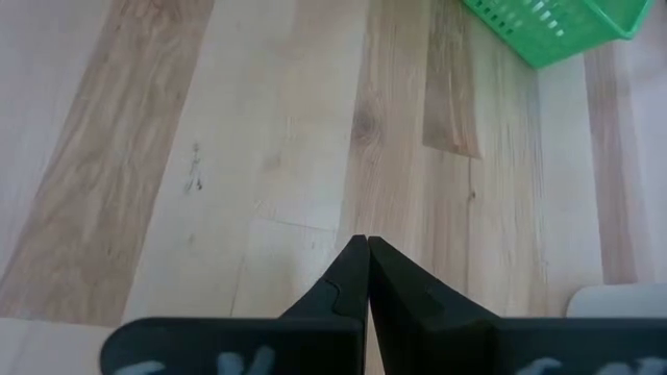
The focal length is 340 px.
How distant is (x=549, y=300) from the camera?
0.635ft

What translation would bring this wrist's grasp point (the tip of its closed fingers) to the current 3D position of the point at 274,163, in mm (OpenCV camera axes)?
(-41, -32, 61)

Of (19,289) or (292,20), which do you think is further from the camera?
(292,20)

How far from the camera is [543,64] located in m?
0.230

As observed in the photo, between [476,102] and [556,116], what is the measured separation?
6.4cm

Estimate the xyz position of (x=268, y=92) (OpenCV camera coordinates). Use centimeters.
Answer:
(-3.5, -5.2, 17.9)

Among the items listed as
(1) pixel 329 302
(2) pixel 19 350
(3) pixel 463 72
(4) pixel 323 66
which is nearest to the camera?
(1) pixel 329 302

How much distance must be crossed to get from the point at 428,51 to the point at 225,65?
0.414ft

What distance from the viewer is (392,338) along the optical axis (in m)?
0.075

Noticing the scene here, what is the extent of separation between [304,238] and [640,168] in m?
0.250

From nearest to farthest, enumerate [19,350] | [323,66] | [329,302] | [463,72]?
1. [329,302]
2. [19,350]
3. [323,66]
4. [463,72]

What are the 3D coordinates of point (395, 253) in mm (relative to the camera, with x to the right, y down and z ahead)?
(16, 17, 91)

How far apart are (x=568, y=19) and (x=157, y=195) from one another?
9.92 inches

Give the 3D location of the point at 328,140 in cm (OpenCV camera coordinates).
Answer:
(-0.3, -2.6, 18.2)

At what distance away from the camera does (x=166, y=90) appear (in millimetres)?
165

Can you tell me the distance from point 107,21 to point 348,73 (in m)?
0.125

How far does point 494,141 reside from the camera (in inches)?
8.34

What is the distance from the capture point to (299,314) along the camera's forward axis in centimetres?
5.9

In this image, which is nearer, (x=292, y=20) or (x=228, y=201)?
(x=228, y=201)

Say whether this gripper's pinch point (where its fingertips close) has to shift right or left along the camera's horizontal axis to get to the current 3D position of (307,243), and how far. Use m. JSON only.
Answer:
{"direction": "left", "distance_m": 0.024}

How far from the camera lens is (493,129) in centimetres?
21.4

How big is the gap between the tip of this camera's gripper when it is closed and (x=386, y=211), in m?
0.073

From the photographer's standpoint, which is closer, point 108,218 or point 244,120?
point 108,218

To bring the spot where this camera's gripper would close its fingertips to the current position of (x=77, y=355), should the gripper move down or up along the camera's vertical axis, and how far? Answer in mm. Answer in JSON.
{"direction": "down", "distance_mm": 47}

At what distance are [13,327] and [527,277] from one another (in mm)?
243

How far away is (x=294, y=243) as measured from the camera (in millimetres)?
163

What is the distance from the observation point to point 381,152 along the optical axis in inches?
7.42
